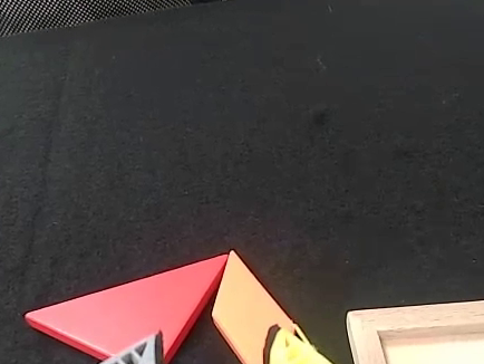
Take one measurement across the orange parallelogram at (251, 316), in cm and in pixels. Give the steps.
Actual span ≈ 2.6 cm
Opposite edges: (225, 339), (273, 299)
Span in pixels = √((273 − 225)² + (339 − 299)²) = 62 px
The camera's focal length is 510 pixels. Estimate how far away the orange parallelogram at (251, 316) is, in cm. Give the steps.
Depth = focal length × actual span ÷ span in pixels = 510 × 2.6 ÷ 62 = 21.4 cm
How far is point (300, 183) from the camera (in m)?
0.257
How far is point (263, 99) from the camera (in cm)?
30.8
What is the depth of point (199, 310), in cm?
21.1
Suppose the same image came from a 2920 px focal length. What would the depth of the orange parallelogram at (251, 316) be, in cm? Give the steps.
Depth = focal length × actual span ÷ span in pixels = 2920 × 2.6 ÷ 62 = 122.5 cm
